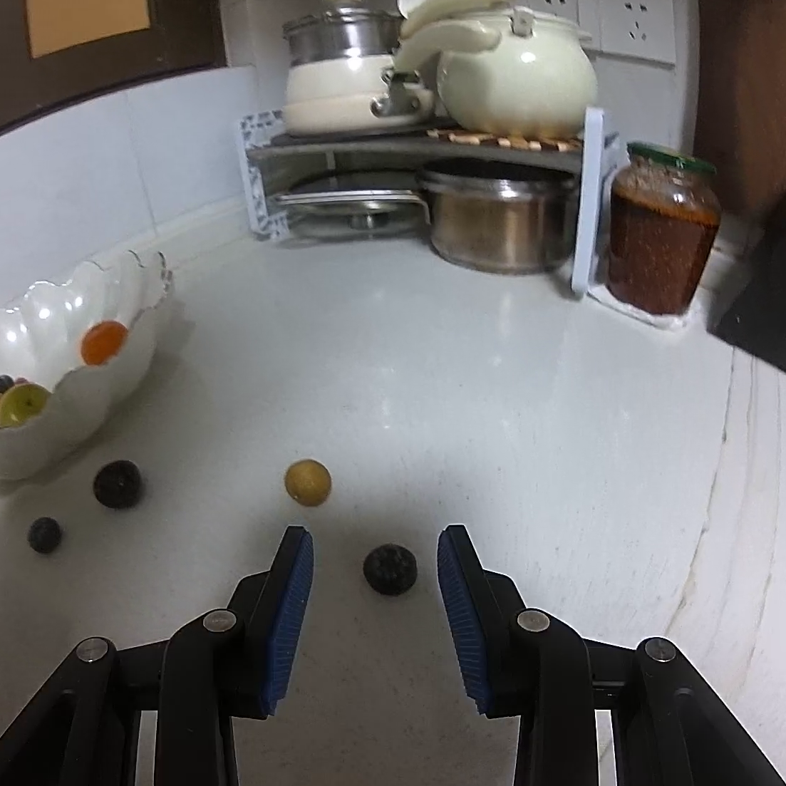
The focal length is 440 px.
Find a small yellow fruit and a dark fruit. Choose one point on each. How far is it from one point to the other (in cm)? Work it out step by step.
Small yellow fruit: pixel (306, 477), depth ≈ 20.0 cm
Dark fruit: pixel (390, 568), depth ≈ 16.9 cm
Gap across the image ≈ 5.0 cm
Depth gap = 20.0 - 16.9 = 3.1 cm
Straight-line distance = √(gap across the image² + depth gap²) = √(5.0² + 3.1²) = 5.9 cm
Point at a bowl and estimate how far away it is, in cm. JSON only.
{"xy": [30, 448], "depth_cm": 19.4}
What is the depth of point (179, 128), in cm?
41.0
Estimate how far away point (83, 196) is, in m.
0.365
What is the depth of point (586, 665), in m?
0.058
